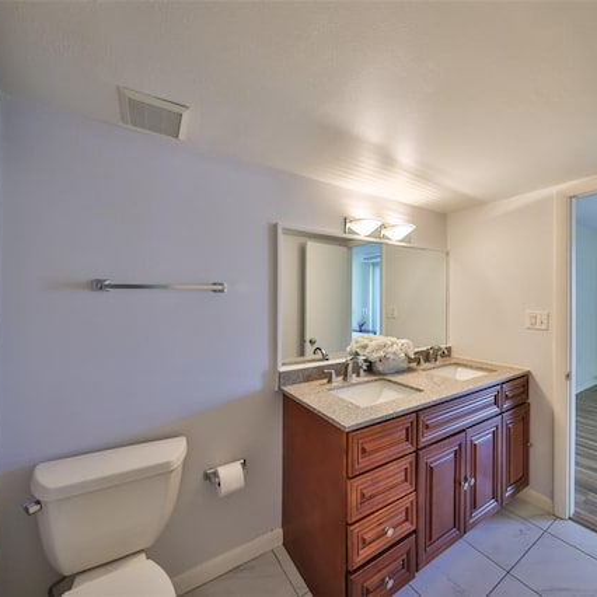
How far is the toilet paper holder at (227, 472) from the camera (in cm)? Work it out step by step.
Opposite edges: (203, 477), (246, 464)
Real span ≈ 21.7 cm
Apparent span = √((246 − 203)² + (477 − 464)²) = 45 px
Focal length ≈ 310 px
Distance from the camera = focal length × real span / apparent span = 310 × 21.7 / 45 = 149.5 cm
